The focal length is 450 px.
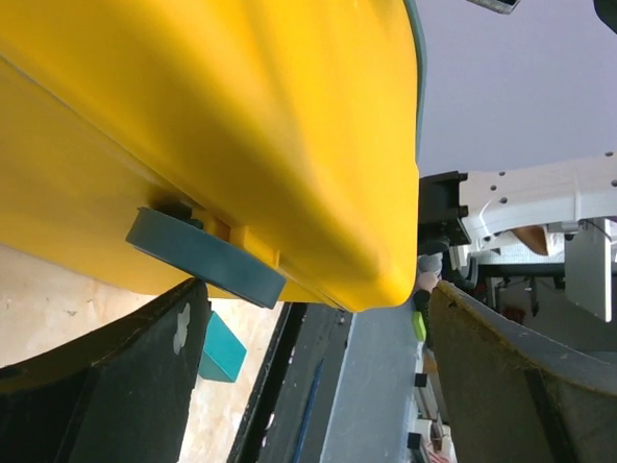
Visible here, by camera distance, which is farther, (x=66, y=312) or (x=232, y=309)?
(x=232, y=309)

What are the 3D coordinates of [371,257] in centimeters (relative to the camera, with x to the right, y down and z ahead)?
(2.0, 0.8, 14.2)

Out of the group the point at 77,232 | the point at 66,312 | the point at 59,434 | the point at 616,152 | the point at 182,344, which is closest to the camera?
the point at 59,434

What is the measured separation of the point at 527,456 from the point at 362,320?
55.4cm

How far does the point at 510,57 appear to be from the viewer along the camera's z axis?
2.281 ft

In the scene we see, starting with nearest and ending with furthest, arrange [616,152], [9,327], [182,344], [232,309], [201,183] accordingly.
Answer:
[201,183], [182,344], [9,327], [232,309], [616,152]

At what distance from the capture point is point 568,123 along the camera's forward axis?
0.75 meters

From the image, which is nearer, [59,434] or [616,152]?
[59,434]

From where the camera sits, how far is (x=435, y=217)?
507mm

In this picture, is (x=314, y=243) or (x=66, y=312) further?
(x=66, y=312)

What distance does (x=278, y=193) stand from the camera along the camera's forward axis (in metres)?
0.10

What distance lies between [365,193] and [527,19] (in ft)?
2.18

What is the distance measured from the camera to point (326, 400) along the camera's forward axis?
48.9 centimetres

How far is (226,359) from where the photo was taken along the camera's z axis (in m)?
0.29

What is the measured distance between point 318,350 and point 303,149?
0.41 meters

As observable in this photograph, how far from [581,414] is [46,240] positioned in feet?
0.59

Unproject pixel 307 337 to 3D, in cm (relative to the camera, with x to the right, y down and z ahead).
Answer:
(0.0, 10.8, 46.0)

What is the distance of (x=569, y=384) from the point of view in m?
0.07

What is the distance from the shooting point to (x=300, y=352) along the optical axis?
0.45 m

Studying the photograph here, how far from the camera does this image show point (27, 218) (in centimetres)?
15.1

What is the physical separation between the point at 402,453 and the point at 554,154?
60.1 cm

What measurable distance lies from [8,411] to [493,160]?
891 mm

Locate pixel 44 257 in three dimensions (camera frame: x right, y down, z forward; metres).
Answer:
(-0.115, 0.011, 0.196)
